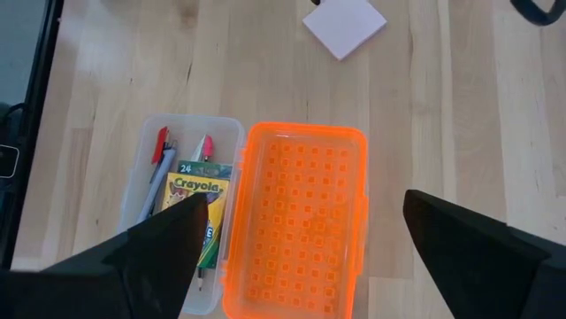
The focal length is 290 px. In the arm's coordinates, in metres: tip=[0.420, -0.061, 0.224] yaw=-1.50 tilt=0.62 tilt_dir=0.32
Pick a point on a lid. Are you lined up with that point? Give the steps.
Lid: at (301, 219)
Spot straight below the gripper: (326, 224)
Offset right in the picture ≈ -0.028 m
Offset up in the picture ≈ 0.006 m
Picture right, in the arm's axes = (cos(yaw), sin(yaw)) = (cos(-1.50), sin(-1.50)) = (0.071, -0.997)
Picture up, in the arm's axes = (-sin(yaw), cos(yaw)) = (0.997, 0.071)
Move = offset right * picture right + offset up * picture up = -0.028 * (0.071, -0.997) + 0.006 * (0.997, 0.071) = (0.004, 0.028) m
Goal = tip + move = (0.420, -0.061) + (0.004, 0.028) = (0.424, -0.033) m
Distance to move = sqrt(0.004^2 + 0.028^2) = 0.028 m
Lined up (within 0.02 m)? 0.028 >= 0.02, so no
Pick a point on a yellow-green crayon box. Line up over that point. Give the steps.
Yellow-green crayon box: at (215, 197)
Spot straight below the gripper: (326, 224)
Offset right in the picture ≈ -0.119 m
Offset up in the picture ≈ 0.029 m
Picture right, in the arm's axes = (cos(yaw), sin(yaw)) = (cos(-1.50), sin(-1.50)) = (0.071, -0.997)
Picture up, in the arm's axes = (-sin(yaw), cos(yaw)) = (0.997, 0.071)
Move = offset right * picture right + offset up * picture up = -0.119 * (0.071, -0.997) + 0.029 * (0.997, 0.071) = (0.020, 0.121) m
Goal = tip + move = (0.420, -0.061) + (0.020, 0.121) = (0.440, 0.060) m
Distance to move = sqrt(0.020^2 + 0.121^2) = 0.123 m
Lined up to begin with (within 0.02 m)? 0.123 >= 0.02, so no
